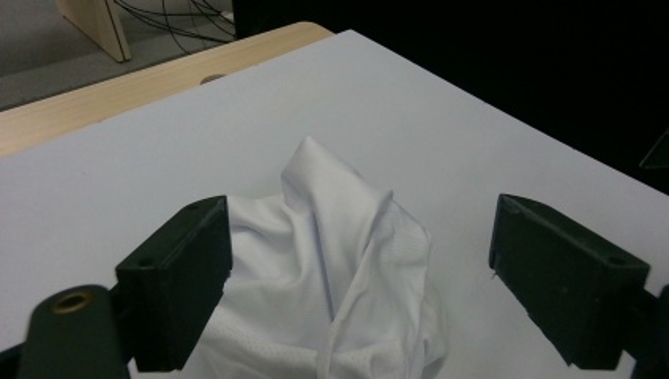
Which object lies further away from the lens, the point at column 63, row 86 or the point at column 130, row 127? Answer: the point at column 63, row 86
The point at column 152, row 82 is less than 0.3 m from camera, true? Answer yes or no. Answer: no
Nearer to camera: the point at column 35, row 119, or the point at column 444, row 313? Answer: the point at column 444, row 313
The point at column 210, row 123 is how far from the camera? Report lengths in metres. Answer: 0.370 m
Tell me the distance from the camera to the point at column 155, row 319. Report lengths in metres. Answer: 0.064 m
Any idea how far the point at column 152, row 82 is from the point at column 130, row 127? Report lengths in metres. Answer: 0.116 m
